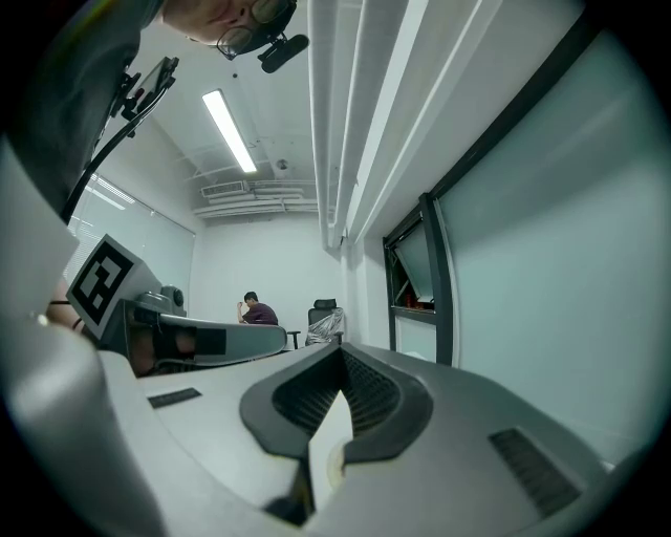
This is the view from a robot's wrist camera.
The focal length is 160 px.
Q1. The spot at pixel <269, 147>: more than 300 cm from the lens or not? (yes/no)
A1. no

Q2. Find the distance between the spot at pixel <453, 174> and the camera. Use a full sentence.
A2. In camera coordinates, the spot at pixel <453, 174> has a depth of 71.7 cm.

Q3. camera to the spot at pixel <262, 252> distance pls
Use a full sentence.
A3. Seen from the camera, the spot at pixel <262, 252> lies at a depth of 290.9 cm.

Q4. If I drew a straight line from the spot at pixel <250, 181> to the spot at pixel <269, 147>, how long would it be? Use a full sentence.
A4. Measured in 3D, the distance from the spot at pixel <250, 181> to the spot at pixel <269, 147> is 93.7 cm.

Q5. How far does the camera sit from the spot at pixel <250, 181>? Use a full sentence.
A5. Along the camera's viewing axis, the spot at pixel <250, 181> is 265.7 cm out.

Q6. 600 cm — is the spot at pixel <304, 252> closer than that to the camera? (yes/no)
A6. yes

